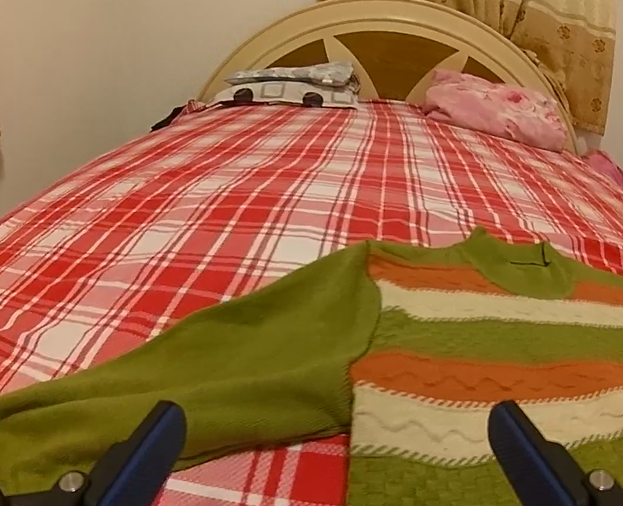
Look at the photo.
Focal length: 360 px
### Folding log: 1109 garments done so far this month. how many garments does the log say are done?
1109 garments

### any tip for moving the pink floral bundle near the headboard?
Grab a good handful of the fabric and lift it gently so it doesn't slip.

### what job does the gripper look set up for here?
Probably folding a sweater

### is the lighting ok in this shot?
Yes, it's warm indoor light and bright enough to see everything, though the image is a bit soft.

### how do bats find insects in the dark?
They use echolocation, making high-pitched calls and listening for the echoes.

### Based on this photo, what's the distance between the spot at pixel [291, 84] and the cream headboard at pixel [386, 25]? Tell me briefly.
About 54.5 cm apart.

